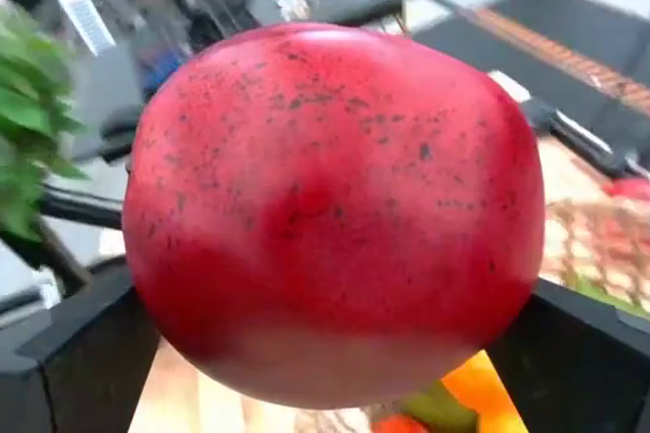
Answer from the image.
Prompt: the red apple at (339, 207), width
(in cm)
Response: Best guess: 7.4 cm.

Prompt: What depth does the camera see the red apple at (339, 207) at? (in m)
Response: Approximately 0.064 m.

